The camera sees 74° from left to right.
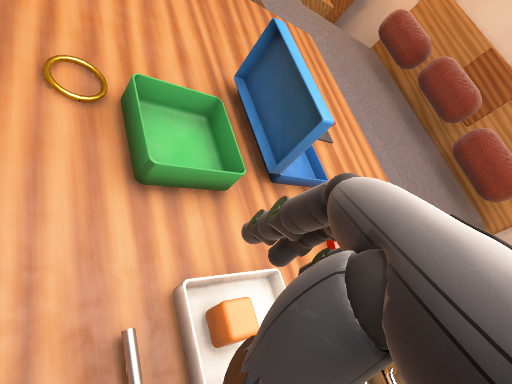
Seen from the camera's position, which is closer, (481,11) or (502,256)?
(502,256)

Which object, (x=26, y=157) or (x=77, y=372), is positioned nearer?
(x=77, y=372)

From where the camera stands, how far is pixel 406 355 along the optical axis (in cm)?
6.5

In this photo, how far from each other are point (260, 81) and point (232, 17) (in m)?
0.323

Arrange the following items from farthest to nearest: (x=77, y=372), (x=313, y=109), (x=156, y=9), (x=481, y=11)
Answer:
1. (x=481, y=11)
2. (x=156, y=9)
3. (x=313, y=109)
4. (x=77, y=372)

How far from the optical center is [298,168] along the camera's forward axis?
63.7cm

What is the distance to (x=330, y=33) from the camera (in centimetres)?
250.9

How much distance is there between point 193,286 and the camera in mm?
371

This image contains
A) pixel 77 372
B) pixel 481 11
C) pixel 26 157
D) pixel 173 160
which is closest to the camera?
pixel 77 372

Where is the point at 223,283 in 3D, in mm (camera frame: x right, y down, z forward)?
(-38, 107, 400)

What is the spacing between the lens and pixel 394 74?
3.020 meters

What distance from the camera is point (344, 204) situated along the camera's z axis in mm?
112

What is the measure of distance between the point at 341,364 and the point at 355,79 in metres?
2.440

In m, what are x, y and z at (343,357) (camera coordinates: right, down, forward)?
(0.021, 0.039, 0.081)

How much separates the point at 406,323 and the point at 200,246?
1.187ft

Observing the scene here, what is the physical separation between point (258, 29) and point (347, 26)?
3013 mm

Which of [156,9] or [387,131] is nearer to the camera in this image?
[156,9]

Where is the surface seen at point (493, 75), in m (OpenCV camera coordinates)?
(1.702, -0.835, 2.449)

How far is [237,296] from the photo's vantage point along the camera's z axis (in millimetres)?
405

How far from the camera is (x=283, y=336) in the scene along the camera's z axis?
3.49 inches

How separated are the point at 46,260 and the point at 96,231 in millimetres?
53

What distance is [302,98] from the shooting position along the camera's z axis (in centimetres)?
50.8

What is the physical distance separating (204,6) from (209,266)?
0.608m
